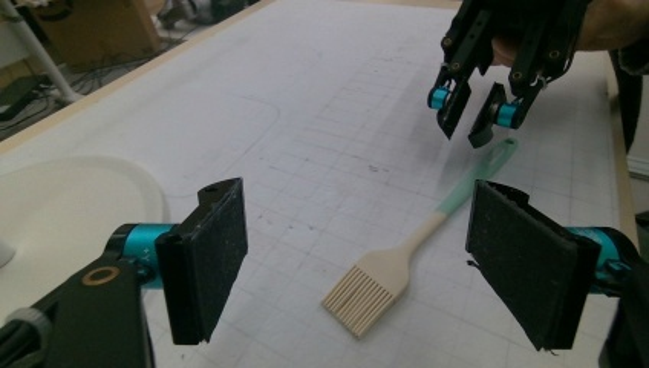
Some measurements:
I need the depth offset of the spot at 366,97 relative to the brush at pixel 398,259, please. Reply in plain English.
by 14 cm
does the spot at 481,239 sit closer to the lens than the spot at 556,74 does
Yes
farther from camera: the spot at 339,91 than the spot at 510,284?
Yes
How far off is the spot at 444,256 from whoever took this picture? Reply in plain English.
Roughly 20 cm.
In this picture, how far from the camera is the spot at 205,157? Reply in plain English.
Maybe 29 cm.
